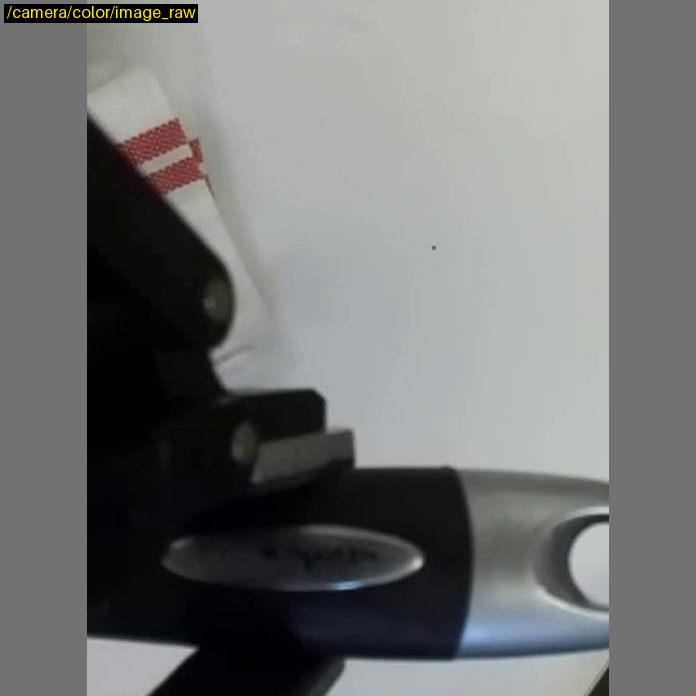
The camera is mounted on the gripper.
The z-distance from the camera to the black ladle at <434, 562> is 14.7 cm.
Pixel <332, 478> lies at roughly 15.8 cm from the camera.
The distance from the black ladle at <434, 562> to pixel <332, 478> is 2.2 cm.
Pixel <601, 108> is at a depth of 41.9 cm.
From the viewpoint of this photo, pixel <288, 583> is 14.6 cm away.
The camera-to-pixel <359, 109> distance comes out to 41.2 cm.
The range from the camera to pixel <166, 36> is 40.8 cm.
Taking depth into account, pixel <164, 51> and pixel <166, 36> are 0.6 cm apart.
